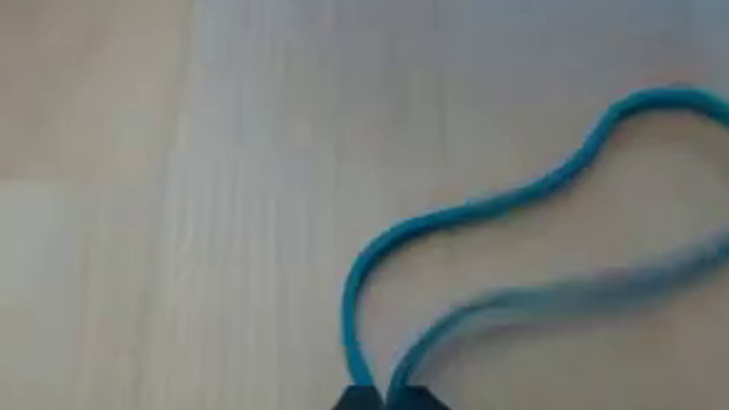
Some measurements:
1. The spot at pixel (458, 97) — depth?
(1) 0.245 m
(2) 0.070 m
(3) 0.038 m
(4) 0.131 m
4
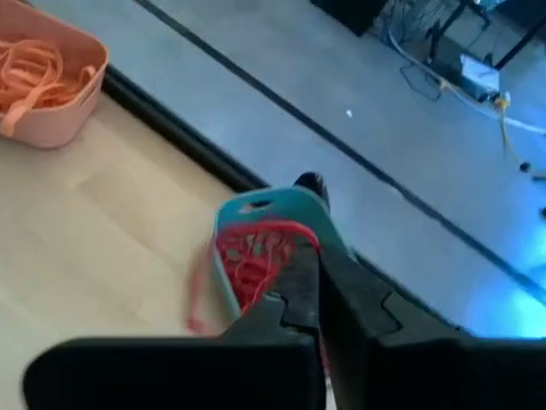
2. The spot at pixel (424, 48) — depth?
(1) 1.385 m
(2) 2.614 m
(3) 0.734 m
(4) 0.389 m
2
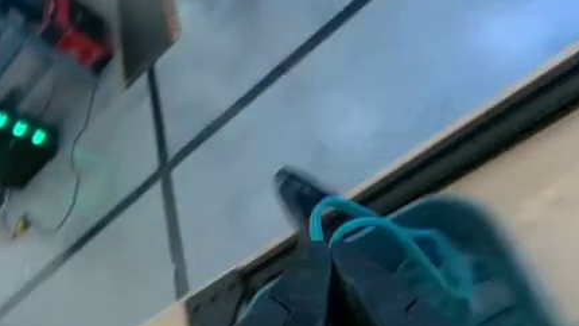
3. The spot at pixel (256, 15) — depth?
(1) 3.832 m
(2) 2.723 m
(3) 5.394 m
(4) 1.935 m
4
